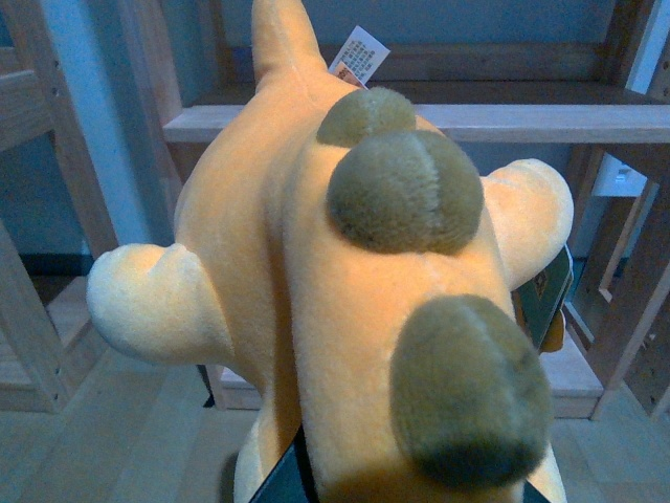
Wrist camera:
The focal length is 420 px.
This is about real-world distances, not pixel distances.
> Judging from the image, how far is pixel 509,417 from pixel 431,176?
Roughly 33 mm.
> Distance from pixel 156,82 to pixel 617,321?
Around 767 mm.
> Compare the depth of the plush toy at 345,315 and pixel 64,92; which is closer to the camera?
Closer: the plush toy at 345,315
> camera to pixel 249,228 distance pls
The depth is 117 mm.
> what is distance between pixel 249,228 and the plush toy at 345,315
The distance is about 63 mm.
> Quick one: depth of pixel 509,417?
Around 46 mm.
